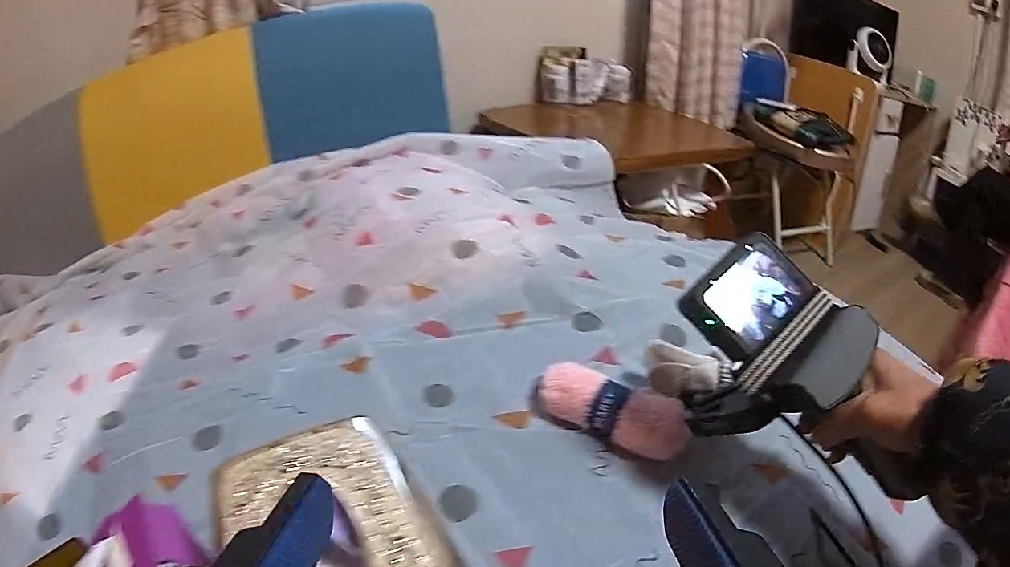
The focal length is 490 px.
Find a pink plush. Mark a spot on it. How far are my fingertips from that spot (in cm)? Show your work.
Where the fingertips would meet: pixel (495, 470), depth ≈ 13.1 cm
Pink plush: pixel (641, 421), depth ≈ 37.9 cm
Forward = object depth - fingertip depth = 37.9 - 13.1 = 24.8 cm
Right of the fingertips ≈ 11.7 cm
Down from the fingertips ≈ 2.9 cm
Total distance = √(forward² + right² + down²) = √(24.8² + 11.7² + 2.9²) = 27.6 cm
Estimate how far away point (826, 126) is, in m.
1.333
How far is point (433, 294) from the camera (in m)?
0.554
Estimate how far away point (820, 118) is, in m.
1.371
